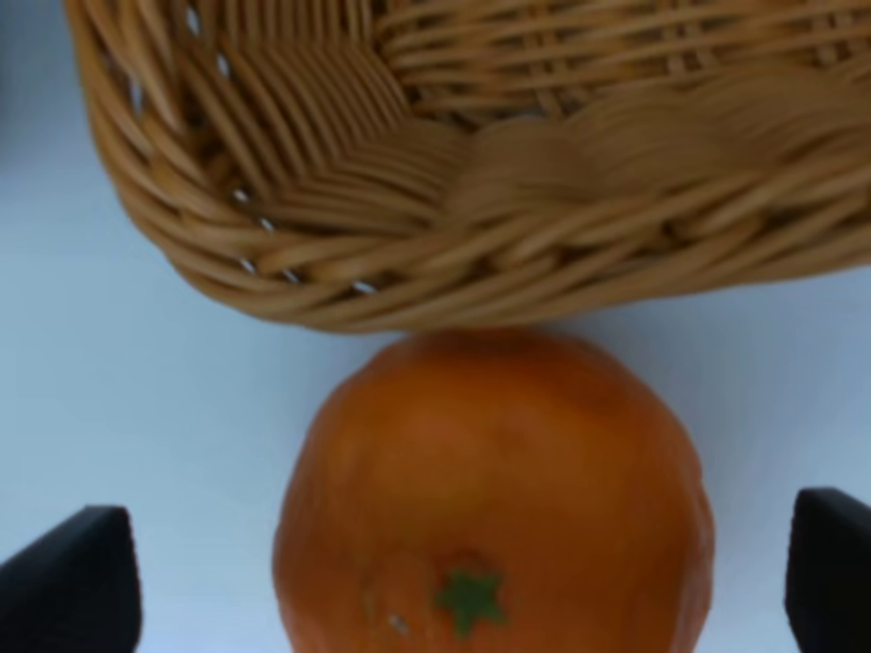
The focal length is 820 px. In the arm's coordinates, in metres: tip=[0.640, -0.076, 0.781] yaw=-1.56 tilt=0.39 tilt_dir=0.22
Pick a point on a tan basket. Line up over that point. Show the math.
Tan basket: pixel (340, 163)
Going straight down, the gripper lands at: (465, 542)
Offset right in the picture ≈ -0.019 m
Offset up in the picture ≈ 0.056 m
Picture right, in the arm's axes = (cos(yaw), sin(yaw)) = (cos(-1.56), sin(-1.56)) = (0.011, -1.000)
Picture up, in the arm's axes = (-sin(yaw), cos(yaw)) = (1.000, 0.011)
Move = offset right * picture right + offset up * picture up = -0.019 * (0.011, -1.000) + 0.056 * (1.000, 0.011) = (0.056, 0.020) m
Target = tip + move = (0.640, -0.076) + (0.056, 0.020) = (0.696, -0.056) m
Distance to move = sqrt(0.056^2 + 0.020^2) = 0.059 m
Lined up before moving (within 0.02 m)? 0.059 >= 0.02, so no
